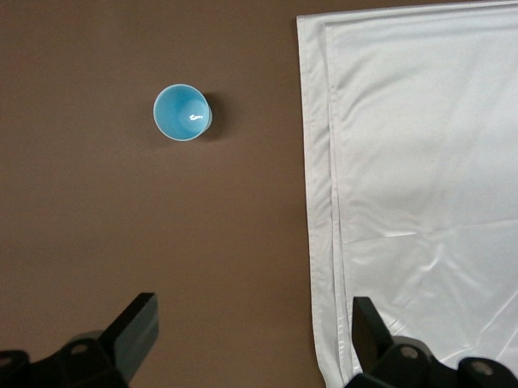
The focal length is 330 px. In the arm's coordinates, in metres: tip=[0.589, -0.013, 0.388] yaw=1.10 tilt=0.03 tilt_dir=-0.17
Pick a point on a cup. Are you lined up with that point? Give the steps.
Cup: pixel (183, 116)
Spot straight below the gripper: (268, 196)
Gap right in the picture ≈ -0.131 m
Gap up in the picture ≈ 0.132 m
Picture right, in the arm's axes = (cos(yaw), sin(yaw)) = (cos(1.10), sin(1.10)) = (0.454, 0.891)
Picture up, in the arm's axes = (-sin(yaw), cos(yaw)) = (-0.891, 0.454)
Move = gap right × picture right + gap up × picture up = -0.131 × (0.454, 0.891) + 0.132 × (-0.891, 0.454) = (-0.177, -0.057) m
New position = tip + move = (0.589, -0.013) + (-0.177, -0.057) = (0.412, -0.070) m
Distance to move = √((-0.177)² + (-0.057)²) = 0.186 m
Lined up (within 0.02 m)? 0.186 ≥ 0.02, so no
